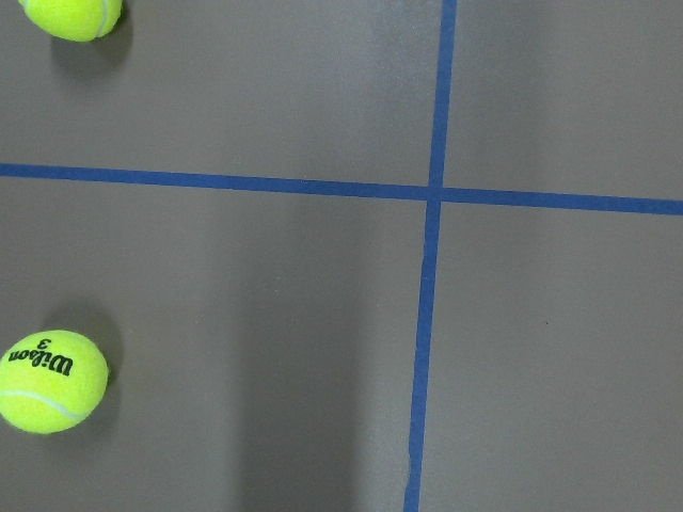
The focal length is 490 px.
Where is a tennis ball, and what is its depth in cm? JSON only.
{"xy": [53, 373], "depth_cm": 31.5}
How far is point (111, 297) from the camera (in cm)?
37.4
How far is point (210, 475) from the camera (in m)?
0.363
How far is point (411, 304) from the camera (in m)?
0.351
